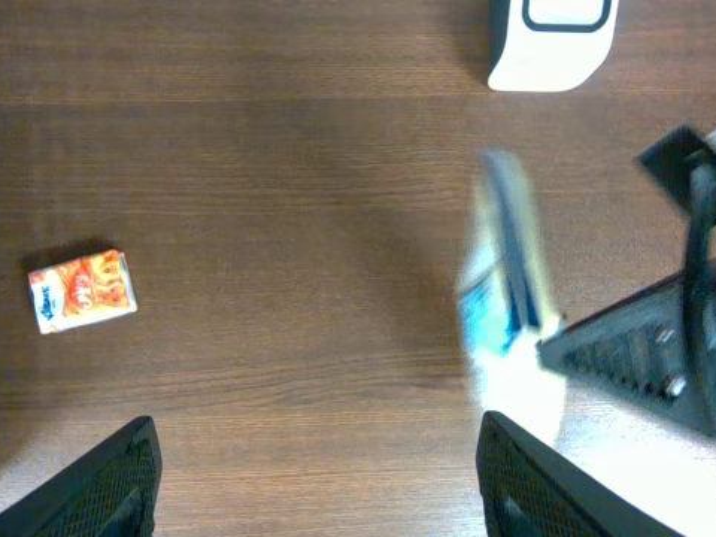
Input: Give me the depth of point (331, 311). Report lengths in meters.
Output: Estimated at 0.432 m.
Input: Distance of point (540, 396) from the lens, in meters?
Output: I'd estimate 0.451 m.
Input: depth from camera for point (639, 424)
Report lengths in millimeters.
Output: Depth: 461 mm.
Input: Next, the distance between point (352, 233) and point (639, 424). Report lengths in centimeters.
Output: Best guess: 31.6 cm.
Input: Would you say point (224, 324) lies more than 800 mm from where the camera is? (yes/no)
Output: No.
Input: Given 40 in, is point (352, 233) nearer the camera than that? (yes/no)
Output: Yes.
